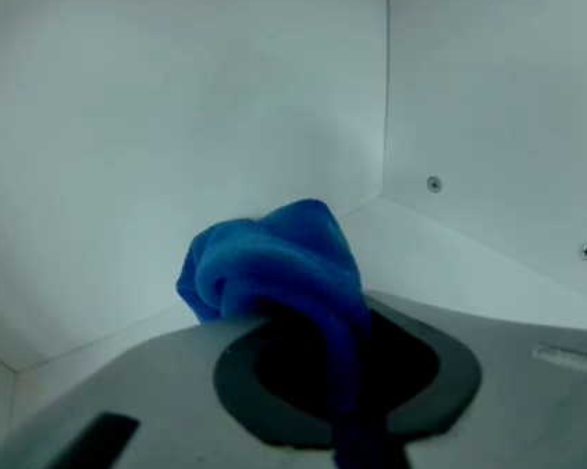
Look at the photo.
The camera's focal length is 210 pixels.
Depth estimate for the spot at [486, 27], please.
5 centimeters.
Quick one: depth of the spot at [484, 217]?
12 centimeters.
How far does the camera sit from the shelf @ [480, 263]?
13 centimeters.
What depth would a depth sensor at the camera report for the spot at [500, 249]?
12 centimeters.
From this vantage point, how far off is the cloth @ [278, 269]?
9 centimeters.
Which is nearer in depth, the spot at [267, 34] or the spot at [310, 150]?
The spot at [267, 34].
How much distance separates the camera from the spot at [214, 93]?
9 centimeters.
